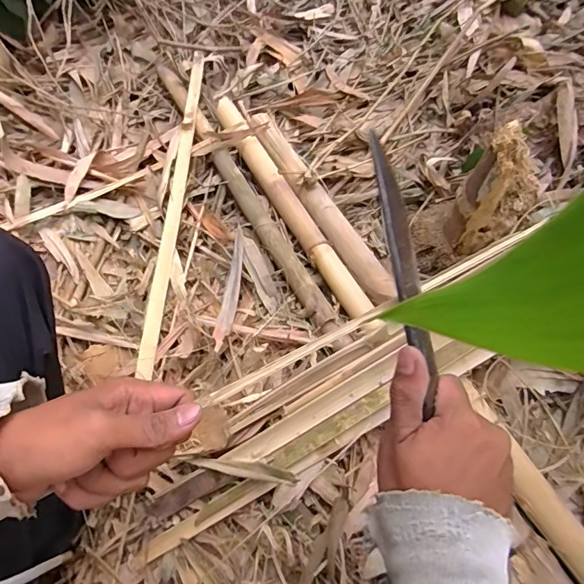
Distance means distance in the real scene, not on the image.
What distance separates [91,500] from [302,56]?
1014 mm

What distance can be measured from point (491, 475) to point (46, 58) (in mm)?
1086

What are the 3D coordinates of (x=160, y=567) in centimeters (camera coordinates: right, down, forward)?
(-16.8, 35.2, 55.0)

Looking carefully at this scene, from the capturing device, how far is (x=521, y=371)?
0.639 metres

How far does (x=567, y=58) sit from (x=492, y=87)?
0.202m

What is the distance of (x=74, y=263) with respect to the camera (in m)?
0.727

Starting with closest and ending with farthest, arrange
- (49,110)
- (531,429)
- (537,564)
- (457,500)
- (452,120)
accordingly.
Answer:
(457,500) → (537,564) → (531,429) → (49,110) → (452,120)

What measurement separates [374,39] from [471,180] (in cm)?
66.1

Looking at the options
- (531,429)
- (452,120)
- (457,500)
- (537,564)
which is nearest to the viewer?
(457,500)

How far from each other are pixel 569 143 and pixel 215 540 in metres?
0.857

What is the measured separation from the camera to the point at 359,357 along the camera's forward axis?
24.09 inches

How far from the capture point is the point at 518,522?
21.58 inches

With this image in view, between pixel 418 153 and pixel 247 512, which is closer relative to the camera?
pixel 247 512

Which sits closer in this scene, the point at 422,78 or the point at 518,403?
the point at 518,403

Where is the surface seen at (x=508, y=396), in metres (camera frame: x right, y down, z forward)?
(0.319, 0.154, 0.635)

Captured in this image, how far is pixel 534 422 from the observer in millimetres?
625

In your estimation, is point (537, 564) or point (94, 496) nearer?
point (94, 496)

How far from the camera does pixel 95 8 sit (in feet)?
3.104

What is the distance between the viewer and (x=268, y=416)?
24.01 inches

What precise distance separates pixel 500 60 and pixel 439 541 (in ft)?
3.684

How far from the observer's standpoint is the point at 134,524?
0.570 metres

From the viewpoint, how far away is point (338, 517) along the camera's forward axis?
0.519m

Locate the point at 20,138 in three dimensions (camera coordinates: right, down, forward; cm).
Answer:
(-51.7, -29.3, 82.1)
